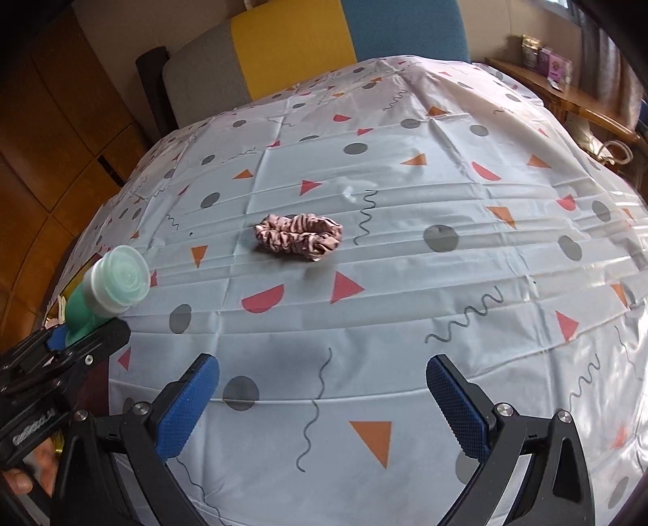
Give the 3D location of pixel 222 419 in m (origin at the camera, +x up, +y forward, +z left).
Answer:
(-0.100, 0.152, 0.073)

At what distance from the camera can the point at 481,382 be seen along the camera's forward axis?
0.125 metres

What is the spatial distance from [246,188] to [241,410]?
0.251m

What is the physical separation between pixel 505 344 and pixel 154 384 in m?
0.287

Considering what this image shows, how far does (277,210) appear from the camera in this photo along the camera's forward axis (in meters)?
0.251

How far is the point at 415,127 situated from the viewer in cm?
27.5

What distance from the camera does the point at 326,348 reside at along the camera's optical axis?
0.543 ft

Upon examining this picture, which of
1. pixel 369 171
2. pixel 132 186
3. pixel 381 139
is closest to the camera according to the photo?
pixel 369 171

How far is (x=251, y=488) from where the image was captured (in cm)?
12.0

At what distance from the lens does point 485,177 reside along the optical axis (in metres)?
0.206

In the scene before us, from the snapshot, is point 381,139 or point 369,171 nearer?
point 369,171

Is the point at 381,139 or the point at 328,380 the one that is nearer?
the point at 328,380

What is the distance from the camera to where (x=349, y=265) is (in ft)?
0.639

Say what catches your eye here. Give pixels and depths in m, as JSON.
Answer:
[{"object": "pink scrunchie", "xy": [300, 235], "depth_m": 0.204}]

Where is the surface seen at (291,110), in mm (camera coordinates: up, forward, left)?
(370, 439, 66)

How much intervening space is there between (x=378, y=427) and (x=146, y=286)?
15.6 centimetres

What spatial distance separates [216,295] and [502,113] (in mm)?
429

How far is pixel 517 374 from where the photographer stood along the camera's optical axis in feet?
0.390
